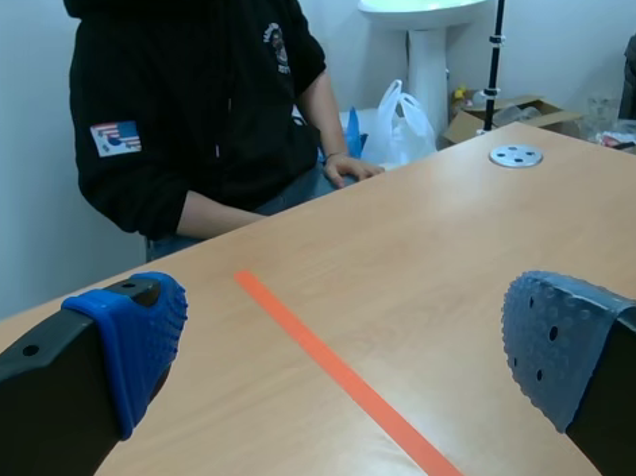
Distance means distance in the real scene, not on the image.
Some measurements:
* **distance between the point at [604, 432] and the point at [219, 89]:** 891 mm.
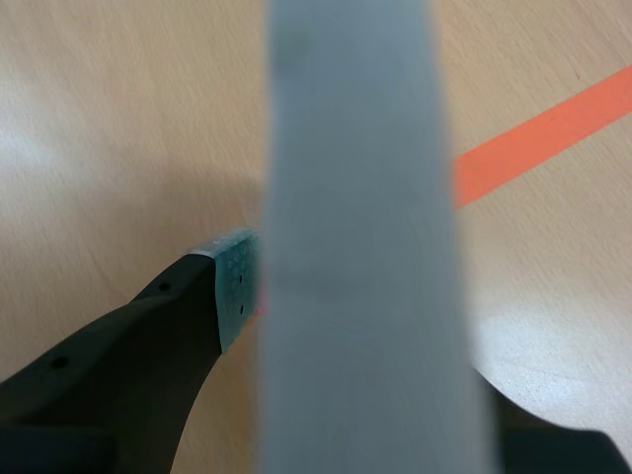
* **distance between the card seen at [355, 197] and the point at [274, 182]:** 31 mm.
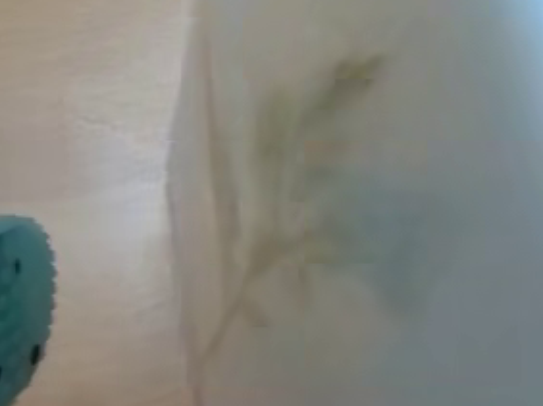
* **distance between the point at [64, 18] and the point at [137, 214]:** 58 mm.
